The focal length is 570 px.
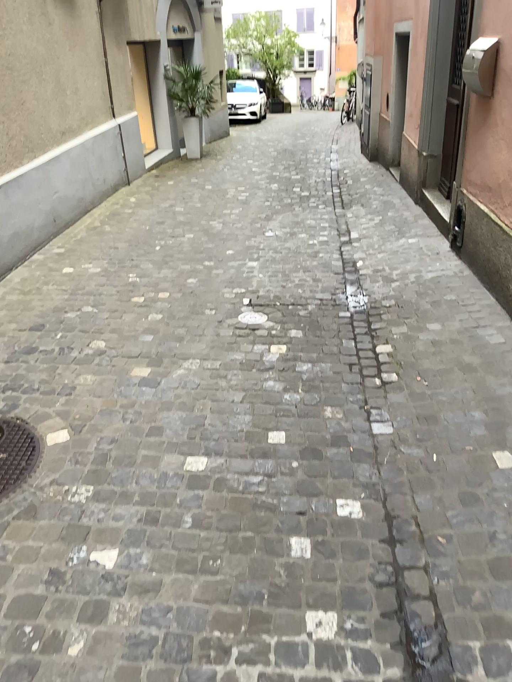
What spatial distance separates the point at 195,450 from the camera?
2389mm

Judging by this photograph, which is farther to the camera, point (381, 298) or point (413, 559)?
point (381, 298)

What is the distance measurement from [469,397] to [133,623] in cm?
176

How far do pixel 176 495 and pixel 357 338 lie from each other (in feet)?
5.09

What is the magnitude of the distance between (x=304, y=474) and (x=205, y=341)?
1269 millimetres

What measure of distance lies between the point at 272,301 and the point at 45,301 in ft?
5.13

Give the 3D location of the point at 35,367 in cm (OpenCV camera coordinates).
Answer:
(-119, 18, 306)

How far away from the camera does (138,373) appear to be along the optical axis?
2982 millimetres

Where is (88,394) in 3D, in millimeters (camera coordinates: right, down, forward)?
(-827, 301, 2807)

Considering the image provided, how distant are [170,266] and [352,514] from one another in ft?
9.26

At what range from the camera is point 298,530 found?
197 centimetres

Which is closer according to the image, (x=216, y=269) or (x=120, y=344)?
(x=120, y=344)

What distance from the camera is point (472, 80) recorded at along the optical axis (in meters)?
3.68

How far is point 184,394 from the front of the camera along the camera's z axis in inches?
110

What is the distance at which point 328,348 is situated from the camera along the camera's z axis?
10.5 ft

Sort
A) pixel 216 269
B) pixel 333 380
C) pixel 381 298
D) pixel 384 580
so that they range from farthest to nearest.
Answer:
1. pixel 216 269
2. pixel 381 298
3. pixel 333 380
4. pixel 384 580

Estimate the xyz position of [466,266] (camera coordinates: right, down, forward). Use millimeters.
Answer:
(1522, -483, 4070)

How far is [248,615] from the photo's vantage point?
168 centimetres

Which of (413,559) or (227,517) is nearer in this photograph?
(413,559)

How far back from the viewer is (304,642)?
5.26ft

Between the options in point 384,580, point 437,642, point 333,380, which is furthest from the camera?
point 333,380

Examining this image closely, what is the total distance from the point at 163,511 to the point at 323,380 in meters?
1.14

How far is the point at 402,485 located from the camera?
2.16 meters
